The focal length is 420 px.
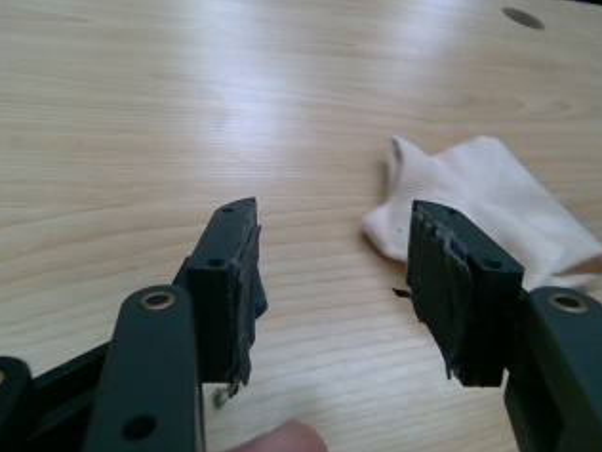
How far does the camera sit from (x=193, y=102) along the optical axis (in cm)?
21.0

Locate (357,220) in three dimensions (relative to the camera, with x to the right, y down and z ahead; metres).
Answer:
(0.025, -0.003, 0.184)

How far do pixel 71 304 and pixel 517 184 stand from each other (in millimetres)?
193

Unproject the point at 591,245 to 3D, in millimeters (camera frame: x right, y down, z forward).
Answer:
(128, 8, 183)

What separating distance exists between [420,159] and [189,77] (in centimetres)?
13.0

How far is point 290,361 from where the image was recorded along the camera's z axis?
135 mm

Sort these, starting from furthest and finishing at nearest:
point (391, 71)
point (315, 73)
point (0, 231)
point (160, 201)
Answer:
1. point (391, 71)
2. point (315, 73)
3. point (160, 201)
4. point (0, 231)

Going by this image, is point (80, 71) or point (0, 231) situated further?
point (80, 71)

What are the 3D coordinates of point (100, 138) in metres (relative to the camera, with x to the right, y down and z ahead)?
(-0.087, -0.038, 0.177)

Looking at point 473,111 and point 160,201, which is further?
point 473,111

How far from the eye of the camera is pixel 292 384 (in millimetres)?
130

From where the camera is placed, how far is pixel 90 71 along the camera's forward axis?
0.206 meters

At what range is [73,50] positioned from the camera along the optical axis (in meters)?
0.213

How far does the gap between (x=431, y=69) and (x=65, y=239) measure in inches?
10.63

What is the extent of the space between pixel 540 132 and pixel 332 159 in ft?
0.550

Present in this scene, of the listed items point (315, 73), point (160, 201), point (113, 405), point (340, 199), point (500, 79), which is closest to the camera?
point (113, 405)

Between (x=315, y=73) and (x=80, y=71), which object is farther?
(x=315, y=73)

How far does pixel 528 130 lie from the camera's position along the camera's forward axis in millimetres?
281

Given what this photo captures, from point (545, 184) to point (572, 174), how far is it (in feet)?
0.095

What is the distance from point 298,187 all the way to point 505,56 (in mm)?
280

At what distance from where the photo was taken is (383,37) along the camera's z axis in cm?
32.2

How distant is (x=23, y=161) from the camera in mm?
159

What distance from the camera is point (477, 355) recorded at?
6.7cm
